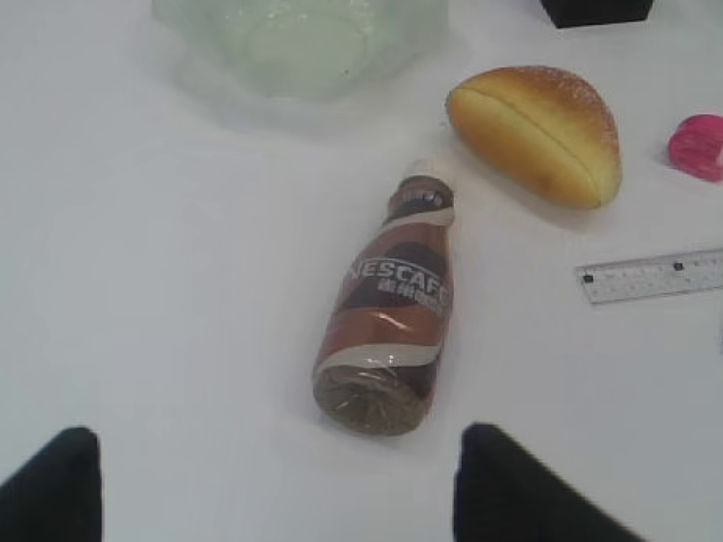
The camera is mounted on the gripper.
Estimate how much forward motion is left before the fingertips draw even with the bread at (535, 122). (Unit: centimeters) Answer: 35.0 centimeters.
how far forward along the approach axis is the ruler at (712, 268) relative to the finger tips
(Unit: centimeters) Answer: 31.4 centimeters.
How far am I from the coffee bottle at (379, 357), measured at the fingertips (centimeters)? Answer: 23.3 centimeters.
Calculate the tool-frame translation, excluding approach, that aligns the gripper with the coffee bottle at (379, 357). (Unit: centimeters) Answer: 4.9 centimeters right, 8.5 centimeters down.
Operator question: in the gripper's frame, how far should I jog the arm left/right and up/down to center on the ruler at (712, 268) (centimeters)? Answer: 25.0 centimeters right, 8.0 centimeters down.
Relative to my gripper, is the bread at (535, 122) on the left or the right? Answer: Right.
